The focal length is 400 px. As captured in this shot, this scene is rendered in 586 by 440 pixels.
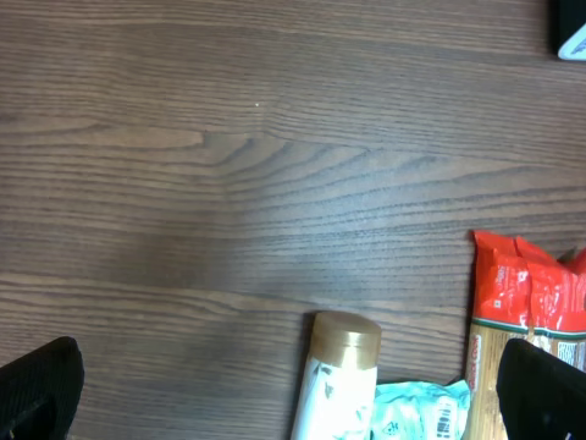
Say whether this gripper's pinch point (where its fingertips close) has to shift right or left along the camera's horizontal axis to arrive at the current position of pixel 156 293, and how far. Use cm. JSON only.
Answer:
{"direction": "left", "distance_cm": 10.2}

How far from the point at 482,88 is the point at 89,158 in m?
0.320

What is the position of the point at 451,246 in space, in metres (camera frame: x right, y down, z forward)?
(0.125, 0.021, 0.317)

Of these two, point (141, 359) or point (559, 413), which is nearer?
point (559, 413)

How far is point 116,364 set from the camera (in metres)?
0.296

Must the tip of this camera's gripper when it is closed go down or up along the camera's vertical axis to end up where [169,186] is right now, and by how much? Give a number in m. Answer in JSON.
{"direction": "up", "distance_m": 0.060}

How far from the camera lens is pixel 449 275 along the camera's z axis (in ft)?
1.034

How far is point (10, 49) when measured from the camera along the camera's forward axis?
307mm

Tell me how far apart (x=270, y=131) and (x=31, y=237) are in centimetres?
20.2

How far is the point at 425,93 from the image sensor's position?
0.323 meters

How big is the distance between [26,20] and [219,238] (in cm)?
23.3

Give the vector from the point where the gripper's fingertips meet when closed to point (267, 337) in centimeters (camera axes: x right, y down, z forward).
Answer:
(-1.6, 5.7, 20.9)

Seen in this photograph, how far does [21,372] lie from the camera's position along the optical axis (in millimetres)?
73

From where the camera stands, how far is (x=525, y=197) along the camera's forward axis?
32.3 centimetres

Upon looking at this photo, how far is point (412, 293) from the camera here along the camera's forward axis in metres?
0.313

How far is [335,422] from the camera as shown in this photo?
26.0 cm

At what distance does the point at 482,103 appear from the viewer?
0.326m

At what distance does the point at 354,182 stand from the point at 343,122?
1.92 inches

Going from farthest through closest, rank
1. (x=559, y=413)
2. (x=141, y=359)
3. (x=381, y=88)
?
(x=381, y=88), (x=141, y=359), (x=559, y=413)

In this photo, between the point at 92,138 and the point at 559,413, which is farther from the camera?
the point at 92,138

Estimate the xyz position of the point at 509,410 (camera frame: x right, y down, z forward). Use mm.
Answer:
(47, 41, 86)

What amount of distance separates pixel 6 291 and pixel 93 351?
81 millimetres

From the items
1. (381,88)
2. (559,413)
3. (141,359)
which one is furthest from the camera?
(381,88)

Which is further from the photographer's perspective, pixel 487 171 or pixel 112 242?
pixel 487 171

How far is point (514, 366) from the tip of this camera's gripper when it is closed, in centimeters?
5.1

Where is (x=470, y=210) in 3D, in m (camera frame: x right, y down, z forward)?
(0.142, -0.007, 0.319)

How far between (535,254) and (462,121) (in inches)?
4.62
